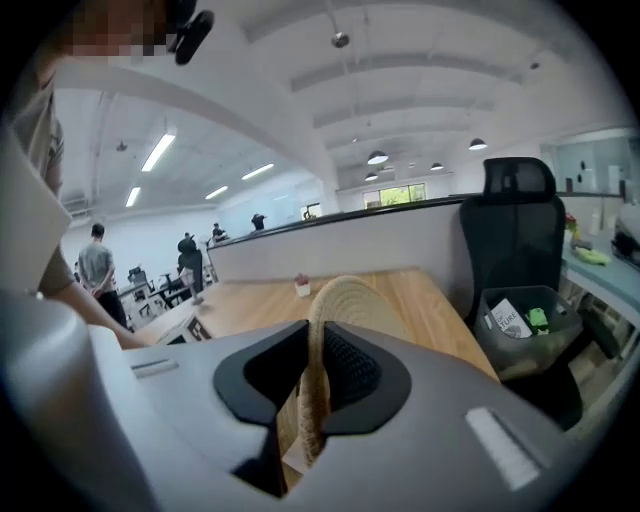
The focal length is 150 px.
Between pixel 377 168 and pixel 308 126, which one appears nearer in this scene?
pixel 308 126

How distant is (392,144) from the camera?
482.1 centimetres

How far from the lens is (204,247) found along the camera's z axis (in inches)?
220.00

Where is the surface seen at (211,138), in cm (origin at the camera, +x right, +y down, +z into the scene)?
(-274.3, -289.3, 285.3)

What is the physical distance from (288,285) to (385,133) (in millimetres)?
5863

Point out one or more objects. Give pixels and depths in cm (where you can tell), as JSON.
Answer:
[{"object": "black chair", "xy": [515, 231]}, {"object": "small potted plant", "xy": [302, 287], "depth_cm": 54.9}]

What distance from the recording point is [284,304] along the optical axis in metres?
0.534

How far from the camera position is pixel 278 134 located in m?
1.824

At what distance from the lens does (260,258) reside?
2.611 ft

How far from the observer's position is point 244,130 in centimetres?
132.5

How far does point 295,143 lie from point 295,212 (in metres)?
3.059

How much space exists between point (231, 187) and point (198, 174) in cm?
145.3

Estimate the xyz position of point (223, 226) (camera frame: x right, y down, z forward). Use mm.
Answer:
(-4260, -1104, 6104)

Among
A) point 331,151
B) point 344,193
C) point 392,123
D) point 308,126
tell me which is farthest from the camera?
point 344,193

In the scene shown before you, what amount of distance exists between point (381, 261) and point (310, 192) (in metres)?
5.014

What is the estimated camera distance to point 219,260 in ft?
2.974

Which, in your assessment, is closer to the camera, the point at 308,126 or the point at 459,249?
the point at 459,249

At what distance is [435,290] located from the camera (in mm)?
391
